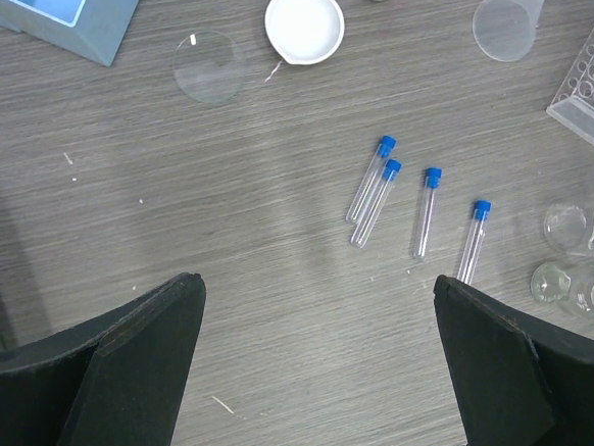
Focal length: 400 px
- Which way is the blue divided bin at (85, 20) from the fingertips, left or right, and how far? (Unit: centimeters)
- left by 16.2 centimeters
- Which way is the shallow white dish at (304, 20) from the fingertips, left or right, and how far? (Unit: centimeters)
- left by 1.4 centimeters
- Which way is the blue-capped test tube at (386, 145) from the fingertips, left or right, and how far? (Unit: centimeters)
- right by 5.6 centimeters
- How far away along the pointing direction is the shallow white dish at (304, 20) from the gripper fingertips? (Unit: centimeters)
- 27.4 centimeters
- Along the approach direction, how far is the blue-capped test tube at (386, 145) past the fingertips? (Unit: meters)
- 0.203 meters
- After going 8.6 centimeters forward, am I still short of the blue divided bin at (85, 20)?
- yes
